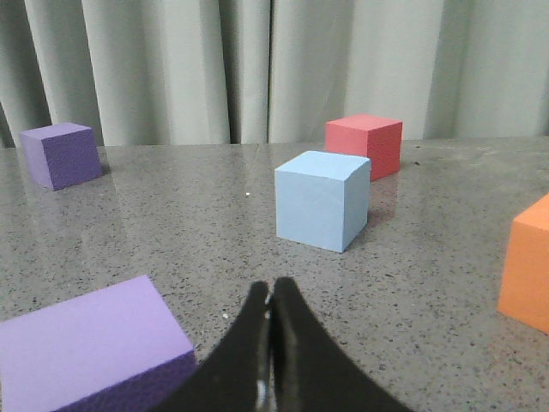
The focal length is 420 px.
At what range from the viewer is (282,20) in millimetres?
566

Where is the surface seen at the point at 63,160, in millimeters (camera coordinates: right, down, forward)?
(-235, -40, 480)

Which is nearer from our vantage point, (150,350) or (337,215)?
(150,350)

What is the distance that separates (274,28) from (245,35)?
0.04 meters

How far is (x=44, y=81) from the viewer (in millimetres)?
637

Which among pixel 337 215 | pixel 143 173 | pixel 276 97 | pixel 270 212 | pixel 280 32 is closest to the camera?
pixel 337 215

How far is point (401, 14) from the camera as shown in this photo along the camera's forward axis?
56.7cm

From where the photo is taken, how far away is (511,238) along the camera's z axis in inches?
9.47

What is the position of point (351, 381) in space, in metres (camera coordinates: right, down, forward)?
(0.013, 0.030, 0.069)

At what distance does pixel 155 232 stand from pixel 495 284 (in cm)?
27.0

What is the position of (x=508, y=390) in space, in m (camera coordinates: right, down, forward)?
(0.114, 0.093, 0.205)

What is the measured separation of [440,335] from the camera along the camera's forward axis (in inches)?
9.52

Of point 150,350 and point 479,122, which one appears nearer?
point 150,350

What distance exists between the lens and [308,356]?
77 millimetres

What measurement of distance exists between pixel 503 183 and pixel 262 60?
1.124ft

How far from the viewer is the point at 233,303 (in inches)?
10.87

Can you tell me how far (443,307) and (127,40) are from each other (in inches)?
21.77

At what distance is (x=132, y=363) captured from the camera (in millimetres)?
149

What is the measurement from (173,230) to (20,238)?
0.441ft

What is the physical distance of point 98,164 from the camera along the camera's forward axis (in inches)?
20.21

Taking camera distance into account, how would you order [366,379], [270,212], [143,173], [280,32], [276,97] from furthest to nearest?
1. [276,97]
2. [280,32]
3. [143,173]
4. [270,212]
5. [366,379]

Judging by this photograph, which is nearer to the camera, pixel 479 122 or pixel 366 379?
pixel 366 379

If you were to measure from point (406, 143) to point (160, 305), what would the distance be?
50.7 centimetres
